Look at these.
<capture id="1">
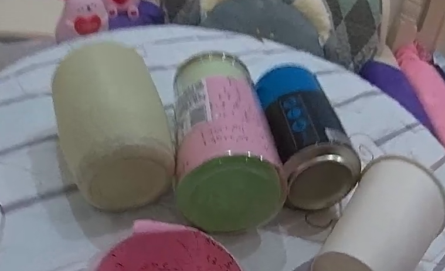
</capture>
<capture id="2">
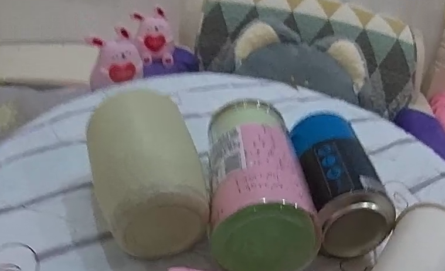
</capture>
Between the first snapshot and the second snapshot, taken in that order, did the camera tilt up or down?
up

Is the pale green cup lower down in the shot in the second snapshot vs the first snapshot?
yes

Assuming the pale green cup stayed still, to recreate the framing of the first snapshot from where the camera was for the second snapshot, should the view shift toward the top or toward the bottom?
toward the bottom

